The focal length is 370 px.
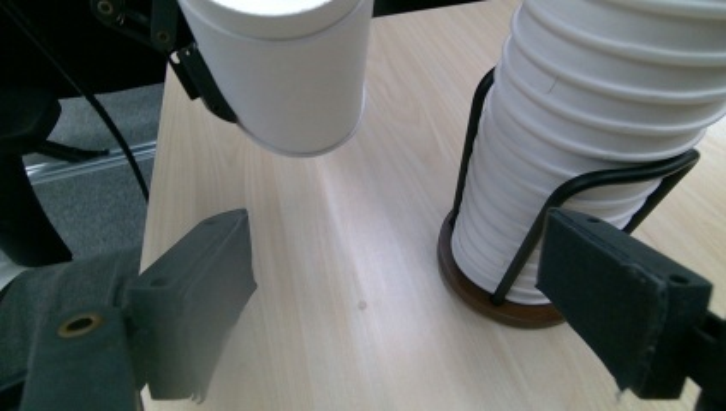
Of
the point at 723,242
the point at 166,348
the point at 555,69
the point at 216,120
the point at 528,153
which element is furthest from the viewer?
the point at 216,120

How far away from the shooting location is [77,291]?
1.098 feet

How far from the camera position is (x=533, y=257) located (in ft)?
0.64

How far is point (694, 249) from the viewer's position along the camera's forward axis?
0.27 m

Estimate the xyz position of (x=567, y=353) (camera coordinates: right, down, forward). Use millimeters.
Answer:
(126, 91, 226)

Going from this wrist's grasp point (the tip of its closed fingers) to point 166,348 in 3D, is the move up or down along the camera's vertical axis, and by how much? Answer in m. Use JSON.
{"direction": "down", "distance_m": 0.018}

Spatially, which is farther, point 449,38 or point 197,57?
point 449,38

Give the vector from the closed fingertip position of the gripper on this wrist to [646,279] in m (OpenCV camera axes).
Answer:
(0.042, 0.007, -0.046)

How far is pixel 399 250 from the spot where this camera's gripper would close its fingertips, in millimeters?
169

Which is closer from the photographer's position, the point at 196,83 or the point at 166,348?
the point at 166,348

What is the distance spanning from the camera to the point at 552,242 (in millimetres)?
92

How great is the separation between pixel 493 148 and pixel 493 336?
4.89 inches

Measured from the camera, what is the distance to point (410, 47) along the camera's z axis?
469 mm

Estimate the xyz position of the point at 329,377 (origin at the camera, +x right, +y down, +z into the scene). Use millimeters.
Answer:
(-20, 104, 223)

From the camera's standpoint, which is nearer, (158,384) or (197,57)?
(158,384)

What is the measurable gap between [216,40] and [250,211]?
206 mm

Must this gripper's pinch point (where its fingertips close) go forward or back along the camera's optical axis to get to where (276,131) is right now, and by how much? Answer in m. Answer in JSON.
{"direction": "forward", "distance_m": 0.056}

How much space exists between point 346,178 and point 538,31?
21.1cm

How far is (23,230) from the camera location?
1.392 feet

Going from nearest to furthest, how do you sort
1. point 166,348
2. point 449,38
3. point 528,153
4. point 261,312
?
point 166,348
point 528,153
point 261,312
point 449,38

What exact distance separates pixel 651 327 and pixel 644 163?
0.11 meters

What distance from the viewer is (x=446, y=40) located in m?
0.48

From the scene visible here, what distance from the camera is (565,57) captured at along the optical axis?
5.12 inches

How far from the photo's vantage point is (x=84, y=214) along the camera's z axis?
1195mm

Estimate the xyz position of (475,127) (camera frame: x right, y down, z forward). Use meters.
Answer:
(0.065, -0.045, 0.215)

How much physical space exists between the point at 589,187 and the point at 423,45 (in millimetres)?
378
